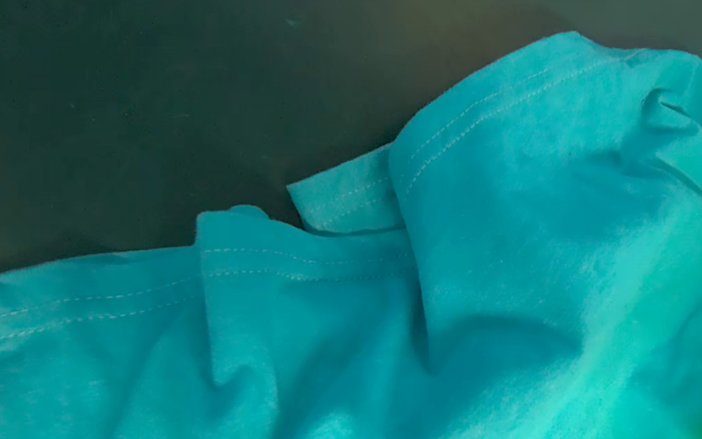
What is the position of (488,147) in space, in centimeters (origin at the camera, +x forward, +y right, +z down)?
(16.9, 5.2, -2.5)

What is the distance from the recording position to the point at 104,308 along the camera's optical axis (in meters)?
0.173

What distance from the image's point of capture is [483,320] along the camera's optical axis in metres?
0.156

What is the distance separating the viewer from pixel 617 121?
17.7 cm

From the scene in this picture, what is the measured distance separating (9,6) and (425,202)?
5.38 inches

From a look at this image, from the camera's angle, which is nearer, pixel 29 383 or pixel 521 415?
pixel 521 415

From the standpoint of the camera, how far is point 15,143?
17.2cm

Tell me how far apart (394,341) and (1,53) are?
14.5 centimetres

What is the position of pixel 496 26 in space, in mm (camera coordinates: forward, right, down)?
(203, 66, -81)

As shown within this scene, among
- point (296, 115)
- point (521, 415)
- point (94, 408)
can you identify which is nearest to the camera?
point (521, 415)

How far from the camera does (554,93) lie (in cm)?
17.1

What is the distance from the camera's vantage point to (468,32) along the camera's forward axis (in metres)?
0.200

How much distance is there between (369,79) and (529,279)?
0.098 metres

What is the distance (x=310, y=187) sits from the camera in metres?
0.187

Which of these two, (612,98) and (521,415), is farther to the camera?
(612,98)

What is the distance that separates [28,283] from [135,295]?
0.028 metres

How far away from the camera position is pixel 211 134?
0.182 meters

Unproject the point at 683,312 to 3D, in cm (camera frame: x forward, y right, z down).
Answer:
(16.7, 13.8, 3.6)

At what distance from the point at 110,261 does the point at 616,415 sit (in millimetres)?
189

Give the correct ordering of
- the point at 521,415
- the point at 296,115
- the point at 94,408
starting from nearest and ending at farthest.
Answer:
the point at 521,415, the point at 94,408, the point at 296,115

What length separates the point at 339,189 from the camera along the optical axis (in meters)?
0.189

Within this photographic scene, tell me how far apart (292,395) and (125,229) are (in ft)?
0.247

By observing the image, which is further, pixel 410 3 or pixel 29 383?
pixel 410 3
